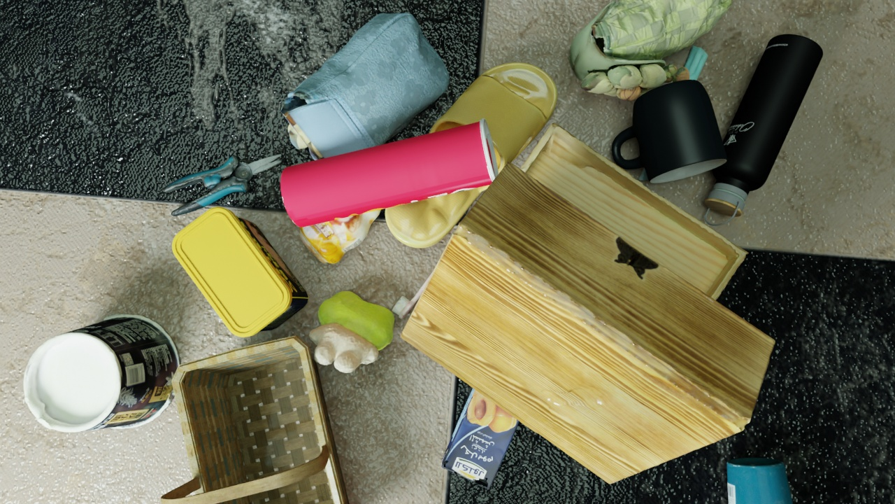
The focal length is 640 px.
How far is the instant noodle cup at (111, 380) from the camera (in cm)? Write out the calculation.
Opposite edges: (25, 368), (177, 368)
Real size parallel to the image plane ≈ 17.0 cm
Size in the image = 177 - 25 = 152 px
Depth = focal length · real size / size in the image = 640 · 17.0 / 152 = 71.6 cm
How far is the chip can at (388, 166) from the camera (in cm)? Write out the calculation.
Opposite edges: (282, 202), (492, 151)
Real size parallel to the image plane ≈ 22.8 cm
Size in the image = √((492 - 282)² + (202 - 151)²) = 216 px
Depth = focal length · real size / size in the image = 640 · 22.8 / 216 = 67.6 cm
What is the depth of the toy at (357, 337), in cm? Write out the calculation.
Opposite edges: (318, 309), (393, 338)
Real size parallel to the image plane ≈ 9.0 cm
Size in the image = √((393 - 318)² + (338 - 309)²) = 80 px
Depth = focal length · real size / size in the image = 640 · 9.0 / 80 = 72.0 cm
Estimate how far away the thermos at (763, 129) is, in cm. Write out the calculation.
Opposite edges: (801, 35), (715, 225)
Real size parallel to the image plane ≈ 24.2 cm
Size in the image = √((801 - 715)² + (225 - 35)²) = 209 px
Depth = focal length · real size / size in the image = 640 · 24.2 / 209 = 74.1 cm
